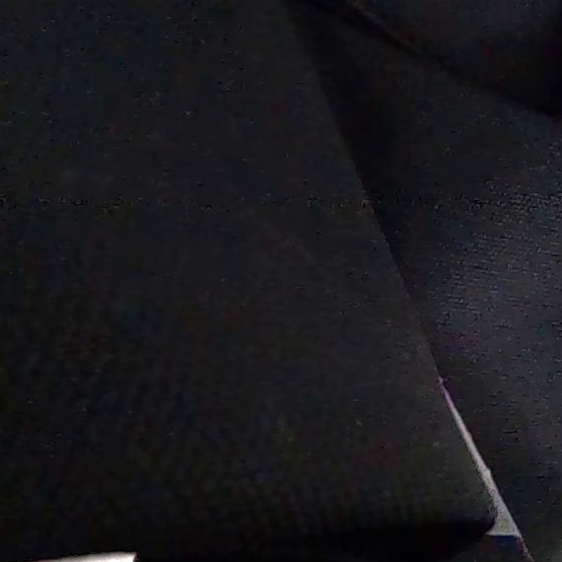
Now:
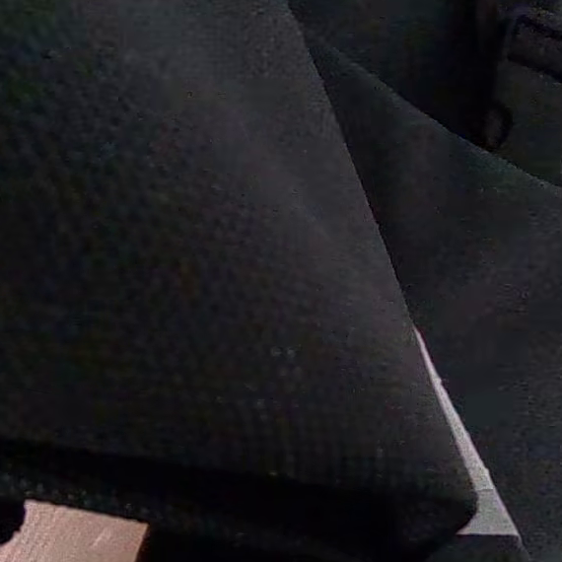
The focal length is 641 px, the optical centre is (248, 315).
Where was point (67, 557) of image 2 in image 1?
out of view
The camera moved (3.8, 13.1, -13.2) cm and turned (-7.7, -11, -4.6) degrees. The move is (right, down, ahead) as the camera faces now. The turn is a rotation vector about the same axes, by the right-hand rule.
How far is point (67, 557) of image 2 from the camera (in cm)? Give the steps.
In image 1: out of view, so can't triangulate
Depth by eye ~ 43.3 cm
